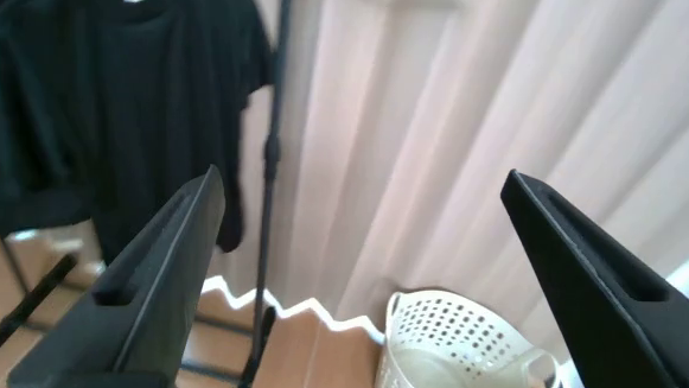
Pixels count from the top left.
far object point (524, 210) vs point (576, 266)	point (524, 210)
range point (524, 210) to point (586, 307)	0.04 meters
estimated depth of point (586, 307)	0.09 meters
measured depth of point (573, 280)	0.10 meters
